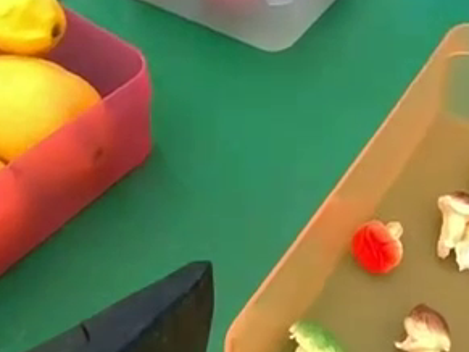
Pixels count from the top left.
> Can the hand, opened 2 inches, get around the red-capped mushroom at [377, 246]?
yes
